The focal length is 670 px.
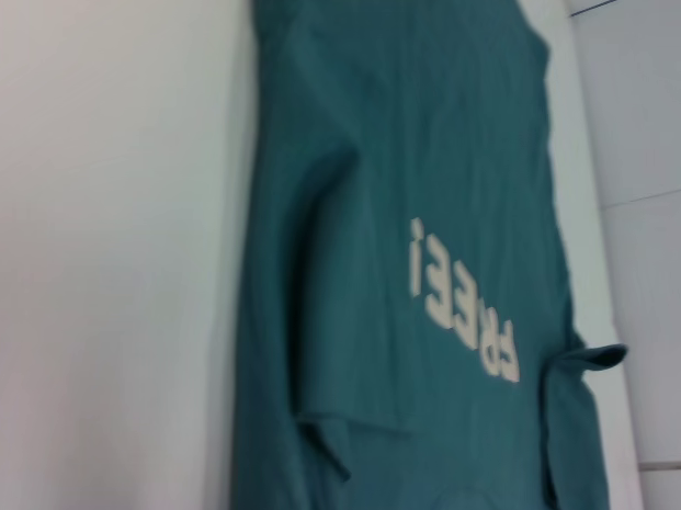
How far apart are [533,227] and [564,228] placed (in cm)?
15.8

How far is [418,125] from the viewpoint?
1.396 ft

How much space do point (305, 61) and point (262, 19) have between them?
0.026 metres

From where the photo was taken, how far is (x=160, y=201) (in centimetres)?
21.1

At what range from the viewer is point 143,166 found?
20.8cm

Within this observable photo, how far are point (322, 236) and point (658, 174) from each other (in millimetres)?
899

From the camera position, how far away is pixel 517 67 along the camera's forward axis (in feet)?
2.358

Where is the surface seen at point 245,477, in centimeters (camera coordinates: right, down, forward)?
(-3.0, 7.1, 21.2)

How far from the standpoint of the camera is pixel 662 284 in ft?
3.099

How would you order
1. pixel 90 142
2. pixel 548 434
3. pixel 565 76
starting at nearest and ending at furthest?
pixel 90 142
pixel 548 434
pixel 565 76

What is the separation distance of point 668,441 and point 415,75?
0.665 m

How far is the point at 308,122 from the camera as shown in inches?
11.17

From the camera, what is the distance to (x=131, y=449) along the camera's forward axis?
0.593 feet

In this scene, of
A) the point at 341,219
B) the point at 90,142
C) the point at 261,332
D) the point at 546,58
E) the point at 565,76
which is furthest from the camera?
the point at 565,76

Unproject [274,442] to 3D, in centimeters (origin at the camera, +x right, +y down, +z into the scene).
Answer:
(-2.1, 6.1, 21.8)

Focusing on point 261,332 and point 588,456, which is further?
point 588,456

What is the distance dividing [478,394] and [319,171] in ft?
0.691

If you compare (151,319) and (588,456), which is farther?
(588,456)

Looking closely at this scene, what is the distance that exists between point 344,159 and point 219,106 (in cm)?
5.8

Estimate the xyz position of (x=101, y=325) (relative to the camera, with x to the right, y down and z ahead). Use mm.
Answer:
(-65, 19, 181)

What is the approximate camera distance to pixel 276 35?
0.290 meters

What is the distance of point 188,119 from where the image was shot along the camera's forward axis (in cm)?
23.2
